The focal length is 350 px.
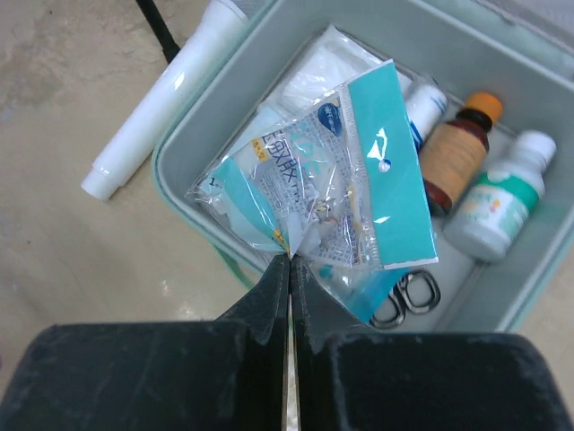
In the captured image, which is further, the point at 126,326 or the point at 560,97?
the point at 560,97

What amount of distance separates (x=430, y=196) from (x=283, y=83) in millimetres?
156

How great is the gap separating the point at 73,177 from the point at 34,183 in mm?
39

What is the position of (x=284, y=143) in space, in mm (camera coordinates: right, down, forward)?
(-4, -32, 145)

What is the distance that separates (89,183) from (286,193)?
0.788ft

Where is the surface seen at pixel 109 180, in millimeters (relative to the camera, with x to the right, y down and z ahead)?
(-161, -35, 307)

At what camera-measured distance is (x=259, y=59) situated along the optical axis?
27.4 centimetres

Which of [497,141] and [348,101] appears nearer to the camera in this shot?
[348,101]

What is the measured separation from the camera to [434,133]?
10.84 inches

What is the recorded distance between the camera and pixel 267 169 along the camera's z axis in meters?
0.14

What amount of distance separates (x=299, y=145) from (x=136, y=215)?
0.766 ft

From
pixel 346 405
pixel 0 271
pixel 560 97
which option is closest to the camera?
pixel 346 405

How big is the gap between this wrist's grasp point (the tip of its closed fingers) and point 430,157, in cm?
16.6

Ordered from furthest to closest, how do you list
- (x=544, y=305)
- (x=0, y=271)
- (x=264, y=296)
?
(x=0, y=271) → (x=544, y=305) → (x=264, y=296)

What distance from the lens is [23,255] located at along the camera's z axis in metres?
0.33

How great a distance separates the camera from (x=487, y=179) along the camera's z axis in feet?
0.85

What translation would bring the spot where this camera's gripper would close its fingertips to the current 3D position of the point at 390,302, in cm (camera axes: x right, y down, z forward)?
(7.7, 4.6, 12.7)

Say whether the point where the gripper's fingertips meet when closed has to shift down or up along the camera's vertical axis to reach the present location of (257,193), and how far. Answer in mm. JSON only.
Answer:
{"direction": "up", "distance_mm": 29}

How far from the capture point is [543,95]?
246 mm

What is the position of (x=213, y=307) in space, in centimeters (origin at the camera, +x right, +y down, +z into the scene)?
(-6.9, 7.5, 30.4)

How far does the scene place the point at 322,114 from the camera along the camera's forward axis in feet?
0.47

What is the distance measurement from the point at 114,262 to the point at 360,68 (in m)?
0.28

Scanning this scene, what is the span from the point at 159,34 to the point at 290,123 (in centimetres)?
23.4

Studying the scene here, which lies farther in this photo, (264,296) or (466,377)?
(264,296)

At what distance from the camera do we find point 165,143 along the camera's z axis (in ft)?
0.78

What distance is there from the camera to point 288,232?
0.452 feet

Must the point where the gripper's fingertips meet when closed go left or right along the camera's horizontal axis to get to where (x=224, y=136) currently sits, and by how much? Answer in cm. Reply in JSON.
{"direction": "left", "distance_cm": 5.7}
